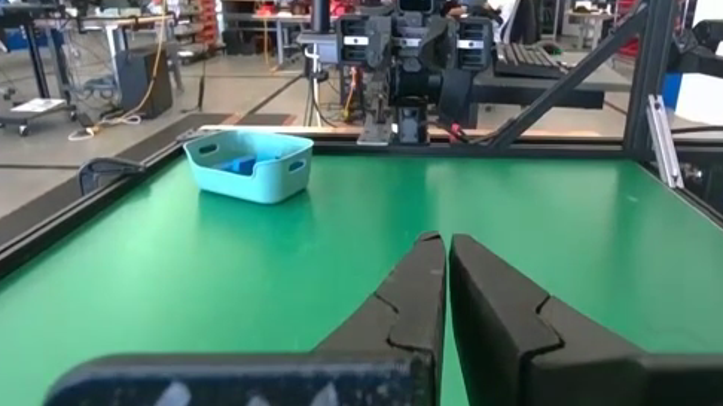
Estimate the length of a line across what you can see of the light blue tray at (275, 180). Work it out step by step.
Actual span ≈ 16.3 cm
Edge pixels: (189, 159), (309, 173)
Span in the image = √((309 − 189)² + (173 − 159)²) = 121 px
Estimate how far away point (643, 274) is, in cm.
45.7
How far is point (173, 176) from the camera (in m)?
0.66
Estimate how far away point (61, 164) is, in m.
3.32
